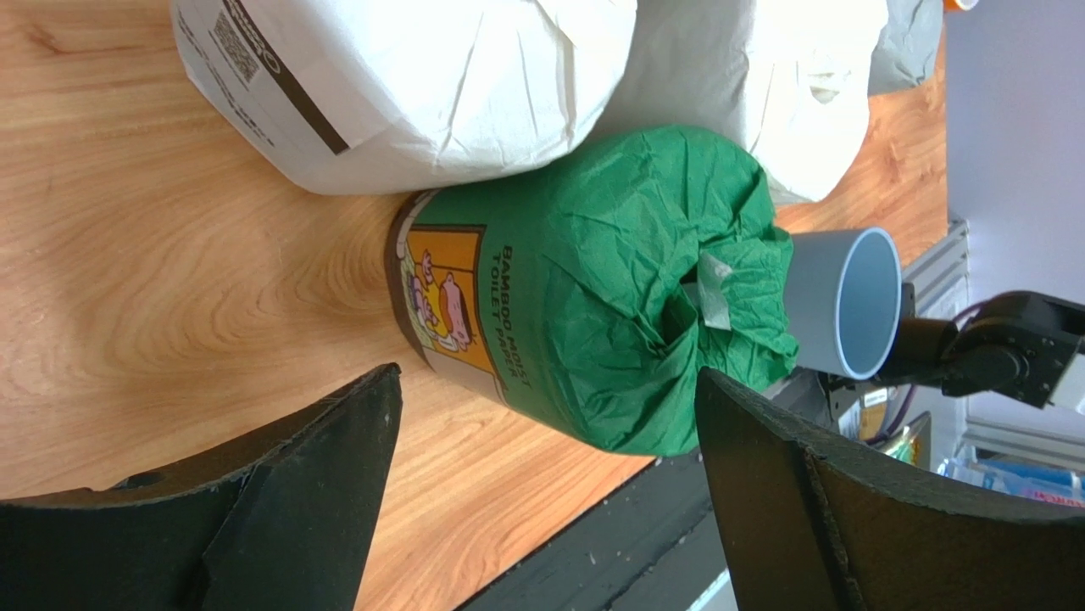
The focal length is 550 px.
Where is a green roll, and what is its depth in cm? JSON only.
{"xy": [548, 257], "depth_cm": 14.3}
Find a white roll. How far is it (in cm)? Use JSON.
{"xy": [404, 94], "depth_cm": 11.4}
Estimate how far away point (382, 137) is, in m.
0.12
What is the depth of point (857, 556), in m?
0.07
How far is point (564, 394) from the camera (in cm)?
14.9
